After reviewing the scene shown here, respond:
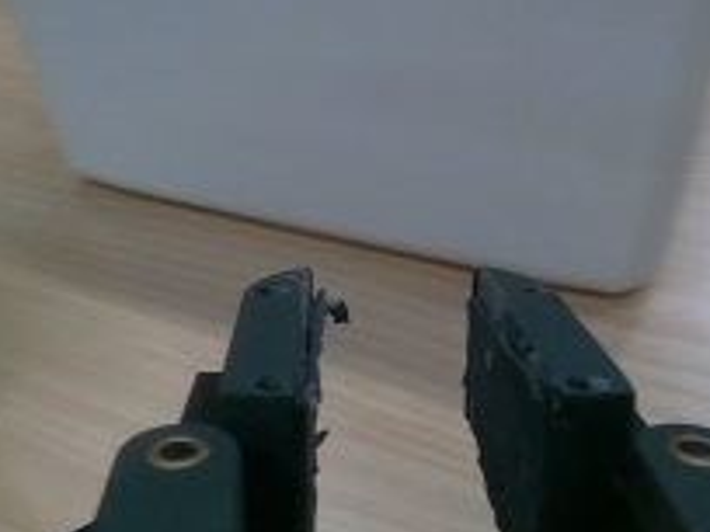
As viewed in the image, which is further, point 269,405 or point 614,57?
point 614,57

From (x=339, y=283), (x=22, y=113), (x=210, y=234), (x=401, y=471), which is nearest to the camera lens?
(x=401, y=471)

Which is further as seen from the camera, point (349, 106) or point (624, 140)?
point (349, 106)

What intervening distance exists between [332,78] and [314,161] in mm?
30

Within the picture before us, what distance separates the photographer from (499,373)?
0.089 m

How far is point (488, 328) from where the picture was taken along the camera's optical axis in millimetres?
93

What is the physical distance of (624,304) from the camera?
0.716ft

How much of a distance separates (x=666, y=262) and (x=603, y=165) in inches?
2.08

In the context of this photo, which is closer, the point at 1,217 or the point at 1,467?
the point at 1,467

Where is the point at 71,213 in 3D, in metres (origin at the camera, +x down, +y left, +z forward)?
(-0.019, 0.105, 0.277)

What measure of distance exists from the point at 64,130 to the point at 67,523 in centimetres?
15.9

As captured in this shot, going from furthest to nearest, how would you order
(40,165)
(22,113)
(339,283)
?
(22,113) → (40,165) → (339,283)

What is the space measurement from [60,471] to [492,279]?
0.131 m

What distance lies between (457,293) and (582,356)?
146mm

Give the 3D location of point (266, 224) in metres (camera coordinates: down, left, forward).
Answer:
(-0.014, 0.031, 0.264)

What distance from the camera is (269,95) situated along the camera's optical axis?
22.7cm

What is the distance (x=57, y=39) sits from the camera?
0.819 feet

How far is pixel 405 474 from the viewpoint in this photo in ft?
0.576

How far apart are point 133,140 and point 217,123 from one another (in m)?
0.041

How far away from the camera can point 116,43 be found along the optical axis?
240 millimetres

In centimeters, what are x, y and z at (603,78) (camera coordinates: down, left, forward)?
(-4.4, -5.9, 18.2)

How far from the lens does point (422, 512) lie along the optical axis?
0.549 ft

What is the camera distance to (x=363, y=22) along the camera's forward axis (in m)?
0.199
